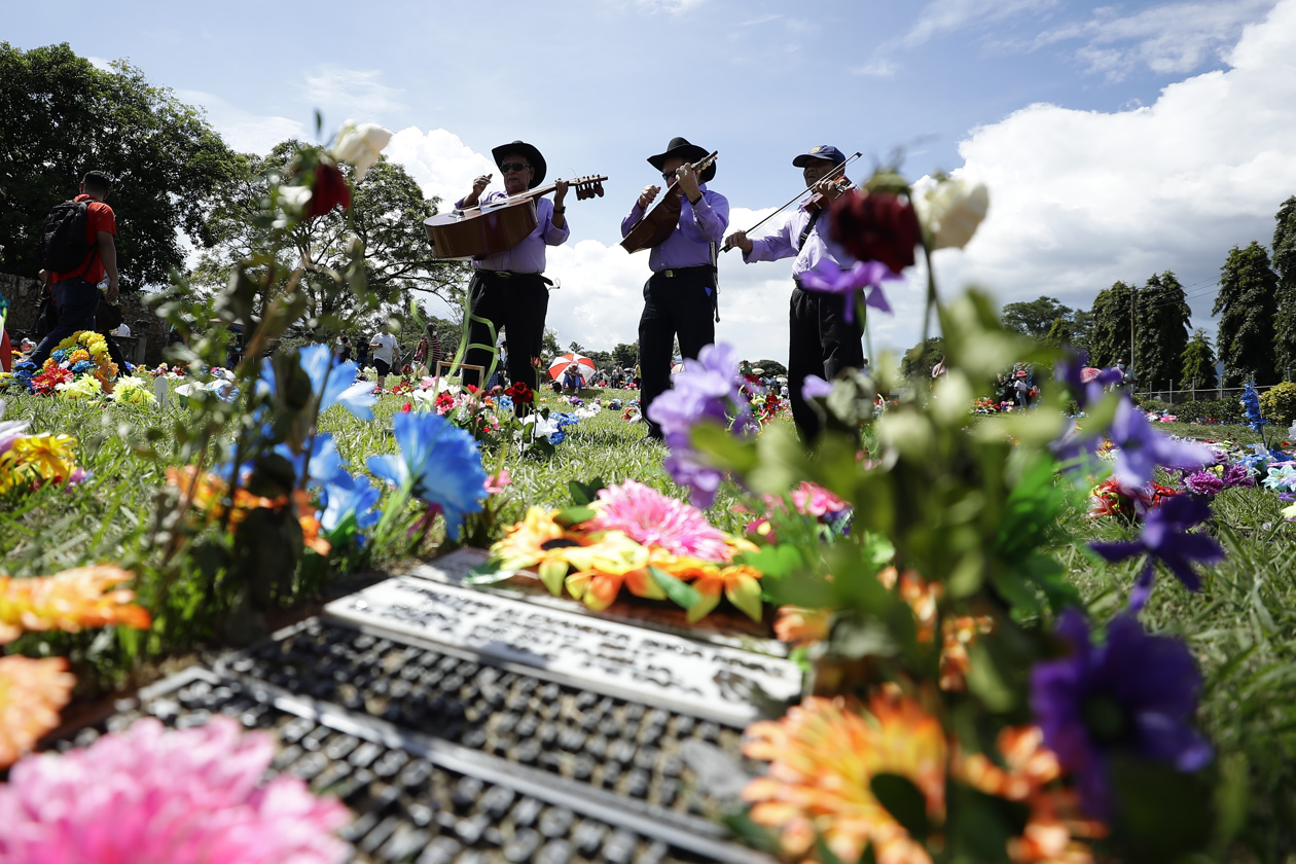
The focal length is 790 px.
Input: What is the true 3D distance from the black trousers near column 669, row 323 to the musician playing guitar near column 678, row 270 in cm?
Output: 32 cm or so.
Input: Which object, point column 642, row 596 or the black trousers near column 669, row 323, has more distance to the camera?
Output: The black trousers near column 669, row 323.
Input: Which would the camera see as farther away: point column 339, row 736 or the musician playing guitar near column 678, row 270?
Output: The farther one is the musician playing guitar near column 678, row 270.
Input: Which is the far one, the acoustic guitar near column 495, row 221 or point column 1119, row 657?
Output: the acoustic guitar near column 495, row 221
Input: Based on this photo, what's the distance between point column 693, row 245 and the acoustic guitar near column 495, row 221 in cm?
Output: I get 114 cm.
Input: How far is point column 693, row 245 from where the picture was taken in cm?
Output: That's 460 cm.
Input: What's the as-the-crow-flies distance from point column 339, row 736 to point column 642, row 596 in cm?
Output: It's about 71 cm.
